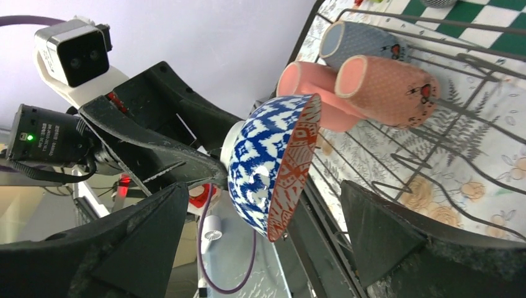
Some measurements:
- In the image, should the small salmon mug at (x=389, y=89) move up or down to reach the small blue-grey cup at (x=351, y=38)?
A: up
B: down
- A: up
- width of the small salmon mug less than 3.7 cm?
A: Yes
B: No
- B: No
- Should the small blue-grey cup be slid right or left to be centred horizontally, assuming the camera doesn't move?
A: left
B: right
- A: left
